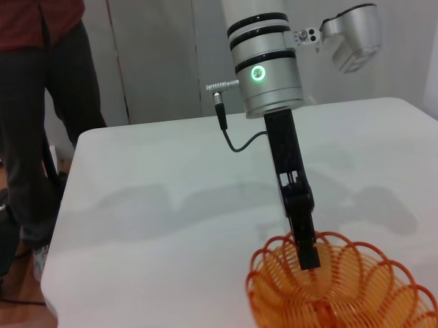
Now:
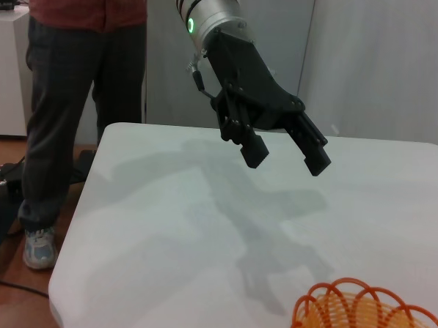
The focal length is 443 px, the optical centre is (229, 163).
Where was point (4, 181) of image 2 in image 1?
[3, 205]
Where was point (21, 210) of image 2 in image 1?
[22, 232]
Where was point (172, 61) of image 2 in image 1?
[143, 61]
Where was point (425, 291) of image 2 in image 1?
[383, 230]
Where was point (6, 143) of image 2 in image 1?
[0, 170]
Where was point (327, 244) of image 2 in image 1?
hidden
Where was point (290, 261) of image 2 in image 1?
[259, 226]
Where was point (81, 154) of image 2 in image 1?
hidden
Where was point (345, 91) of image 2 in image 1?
[313, 60]
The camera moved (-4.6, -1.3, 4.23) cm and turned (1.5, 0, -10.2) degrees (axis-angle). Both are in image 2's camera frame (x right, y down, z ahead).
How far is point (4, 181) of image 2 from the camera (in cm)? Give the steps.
Match in image 1: (3, 205)
Lens distortion: small
With the camera's turn undone = (3, 205) rotated by (-1.5, 0, 10.2) degrees = (-2, 176)
Disparity in x = -2 - 4 = -6 px, too small to triangulate
Depth ≈ 157.9 cm
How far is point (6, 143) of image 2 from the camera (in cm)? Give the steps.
Match in image 1: (0, 170)
Lens distortion: small
With the camera's turn undone = (0, 170) rotated by (-1.5, 0, 10.2) degrees = (1, 141)
Disparity in x = 1 - 6 = -5 px, too small to triangulate
Depth ≈ 210.0 cm
